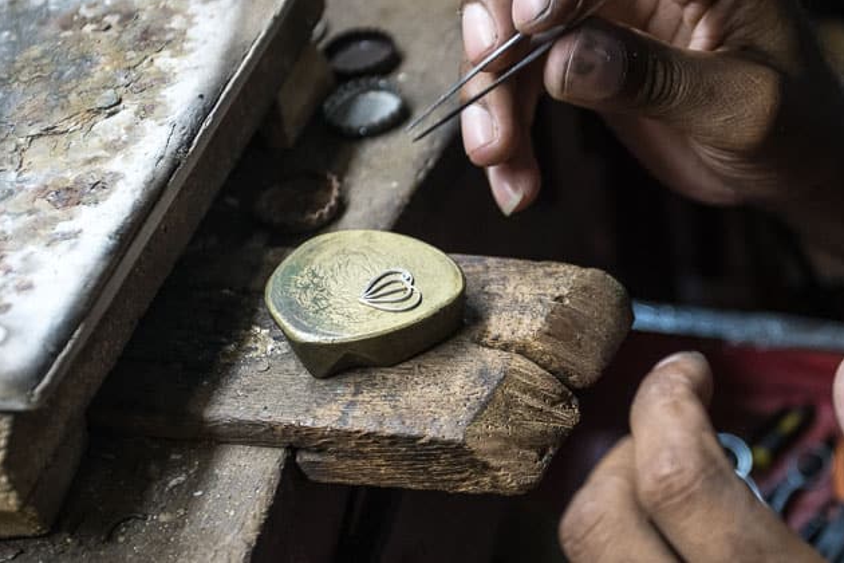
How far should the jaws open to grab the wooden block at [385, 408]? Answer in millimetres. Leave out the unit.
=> 77
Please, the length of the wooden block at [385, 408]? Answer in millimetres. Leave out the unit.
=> 152
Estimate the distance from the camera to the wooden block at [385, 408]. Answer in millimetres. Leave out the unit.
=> 462
